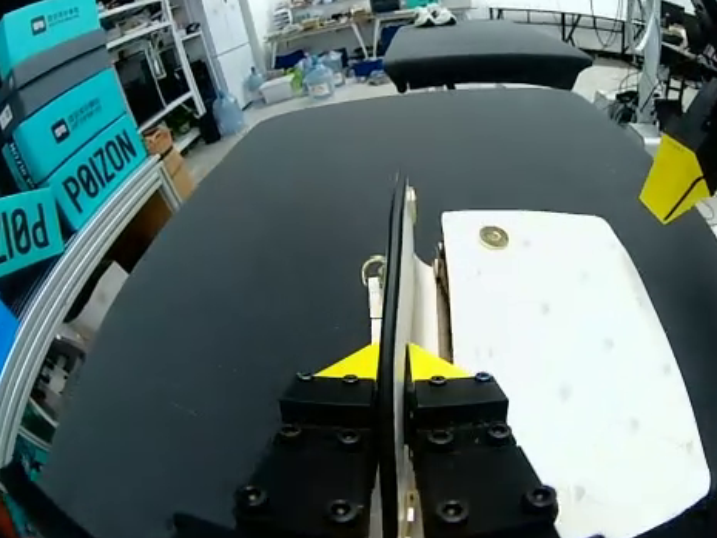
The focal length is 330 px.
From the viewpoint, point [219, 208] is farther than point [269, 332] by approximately 17 centimeters.
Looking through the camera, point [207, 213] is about 43 centimeters away.
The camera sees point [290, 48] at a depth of 420 centimeters.
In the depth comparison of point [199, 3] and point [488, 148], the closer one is point [488, 148].
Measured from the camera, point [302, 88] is 386 centimeters away.
